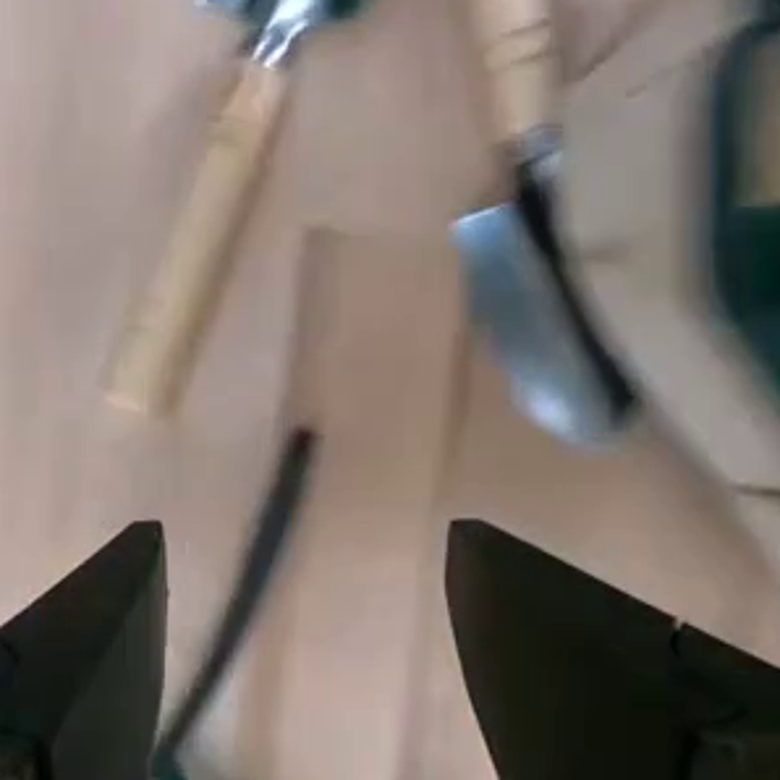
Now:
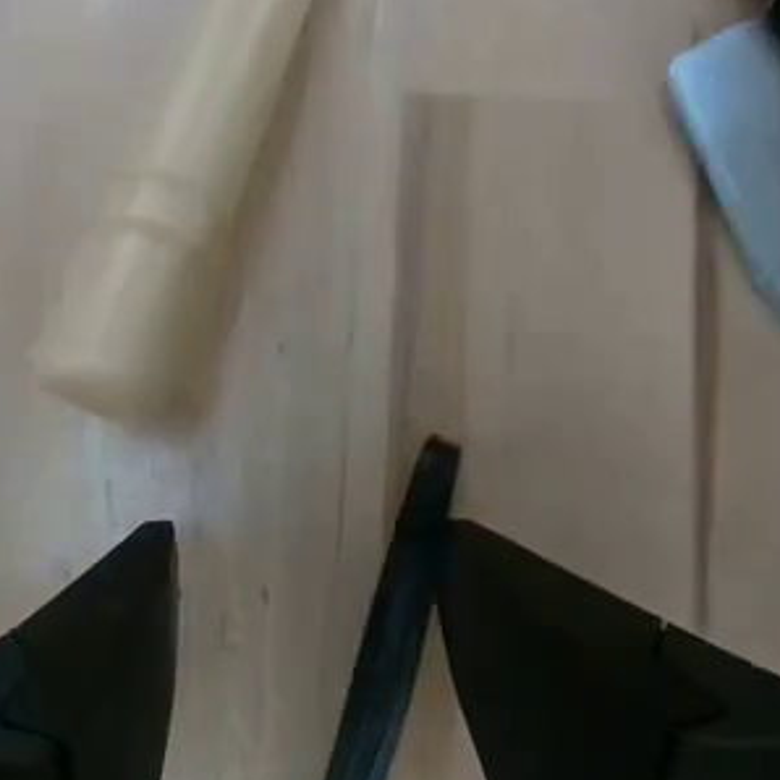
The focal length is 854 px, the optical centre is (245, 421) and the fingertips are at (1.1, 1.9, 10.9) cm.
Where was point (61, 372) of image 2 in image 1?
[113, 394]
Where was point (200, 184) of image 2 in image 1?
[184, 287]
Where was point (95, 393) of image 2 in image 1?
[130, 404]
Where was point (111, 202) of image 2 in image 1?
[135, 293]
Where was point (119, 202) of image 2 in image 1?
[144, 285]
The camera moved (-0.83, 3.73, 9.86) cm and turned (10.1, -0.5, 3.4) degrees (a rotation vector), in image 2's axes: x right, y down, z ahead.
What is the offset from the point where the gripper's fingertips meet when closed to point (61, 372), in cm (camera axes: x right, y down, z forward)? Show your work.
Same point in image 1: (113, 394)
Lens distortion: small
With the camera's turn undone = (113, 394) rotated by (-10.1, 0.5, -3.4) degrees = (122, 553)
Shift in y = 553 - 372 = 181 px
Pixels from centre = 553 - 421 = 132 px
Depth = (focal length * move down - pixels from centre * move ahead) / shift = (854 * 3.73 - 132 * 9.86) / 181 = (3185.42 - 1301.52) / 181 = 1883.9 / 181 = 10.4 cm
Right of the camera = (x - centre x) * depth / focal length = (61 - 245) * 10.4 / 854 = -2.2 cm
Down from the camera = (y - centre y) * depth / focal length = (372 - 421) * 10.4 / 854 = -0.6 cm
From the fingertips = (right, down, depth) - fingertips = (-2.2, -0.6, 10.4) - (1.1, 1.9, 10.9) = (-3.3, -2.5, -0.5) cm
Between the fingers? no
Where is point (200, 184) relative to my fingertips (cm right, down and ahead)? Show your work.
Same point in image 1: (184, 287)
Lens distortion: small
With the camera's turn undone = (184, 287) rotated by (-10.1, 0.5, -3.4) degrees = (189, 442)
Shift in y = 442 - 184 = 258 px
Pixels from centre = 442 - 421 = 21 px
Depth = (focal length * move down - pixels from centre * move ahead) / shift = (854 * 3.73 - 21 * 9.86) / 258 = (3185.42 - 207.06) / 258 = 2978.36 / 258 = 11.5 cm
Right of the camera = (x - centre x) * depth / focal length = (200 - 245) * 11.5 / 854 = -0.6 cm
Down from the camera = (y - centre y) * depth / focal length = (184 - 421) * 11.5 / 854 = -3.2 cm
From the fingertips = (right, down, depth) - fingertips = (-0.6, -3.2, 11.5) - (1.1, 1.9, 10.9) = (-1.7, -5.1, 0.6) cm
Between the fingers? no
